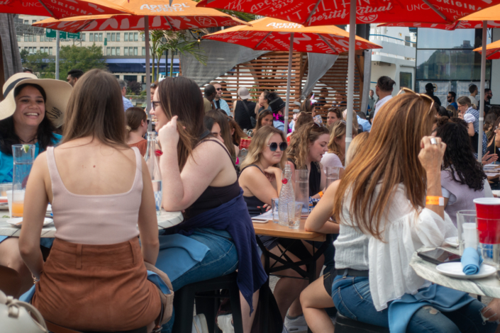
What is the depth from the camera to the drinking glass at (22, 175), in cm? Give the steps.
Opposite edges: (22, 144), (22, 216)
Actual size across the view ≈ 38.7 cm
Size in pixels = 216 − 144 = 72 px
Focal length ≈ 480 px
Distance = focal length × actual size ÷ size in pixels = 480 × 38.7 ÷ 72 = 258.0 cm
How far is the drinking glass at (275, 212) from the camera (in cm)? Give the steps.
Opposite edges: (275, 197), (275, 222)
Actual size across the view ≈ 18.1 cm
Size in pixels = 222 − 197 = 25 px
Distance = focal length × actual size ÷ size in pixels = 480 × 18.1 ÷ 25 = 347.5 cm
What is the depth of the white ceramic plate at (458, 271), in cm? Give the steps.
Opposite edges: (435, 268), (495, 272)
Actual size across the view ≈ 23.2 cm
Size in pixels = √((495 − 435)² + (272 − 268)²) = 60 px
Distance = focal length × actual size ÷ size in pixels = 480 × 23.2 ÷ 60 = 185.6 cm
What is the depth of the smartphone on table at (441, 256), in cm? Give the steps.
Opposite edges: (418, 256), (459, 256)
Actual size across the view ≈ 17.5 cm
Size in pixels = 459 − 418 = 41 px
Distance = focal length × actual size ÷ size in pixels = 480 × 17.5 ÷ 41 = 204.9 cm
